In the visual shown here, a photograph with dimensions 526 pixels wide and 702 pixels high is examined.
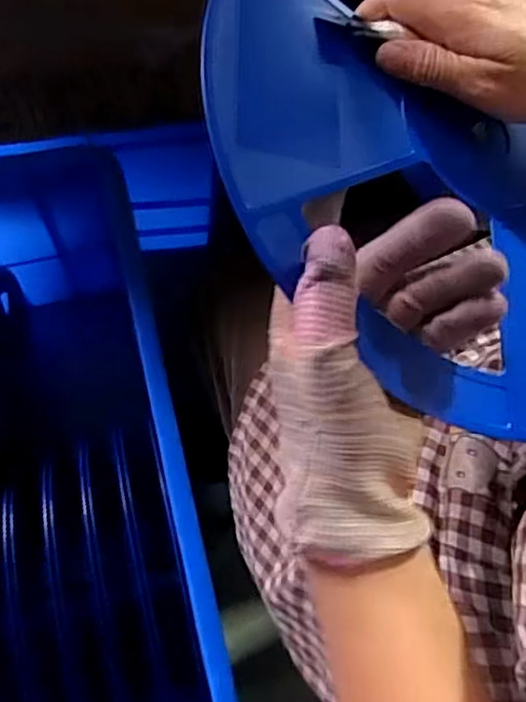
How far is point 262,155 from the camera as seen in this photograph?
11.30 inches

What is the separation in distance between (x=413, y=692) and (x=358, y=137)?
245 millimetres

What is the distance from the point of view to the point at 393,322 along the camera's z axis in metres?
0.304

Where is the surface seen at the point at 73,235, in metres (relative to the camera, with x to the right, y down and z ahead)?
(-0.240, -0.148, 0.776)

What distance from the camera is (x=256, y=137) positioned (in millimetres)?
289

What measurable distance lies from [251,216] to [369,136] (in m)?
0.088

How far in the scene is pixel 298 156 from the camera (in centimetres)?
29.8

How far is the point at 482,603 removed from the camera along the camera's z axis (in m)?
0.360

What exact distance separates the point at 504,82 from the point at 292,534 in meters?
0.233

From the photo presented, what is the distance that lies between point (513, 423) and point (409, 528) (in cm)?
7.8

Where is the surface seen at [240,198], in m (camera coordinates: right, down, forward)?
(-0.011, -0.068, 0.276)

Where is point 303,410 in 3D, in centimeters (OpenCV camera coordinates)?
(1.5, 2.3, 26.8)

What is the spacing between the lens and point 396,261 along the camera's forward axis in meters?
0.288

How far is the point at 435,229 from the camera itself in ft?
0.896

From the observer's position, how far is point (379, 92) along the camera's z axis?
330mm

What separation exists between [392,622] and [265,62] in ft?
0.846

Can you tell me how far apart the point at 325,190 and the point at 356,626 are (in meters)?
0.187

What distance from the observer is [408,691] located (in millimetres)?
271
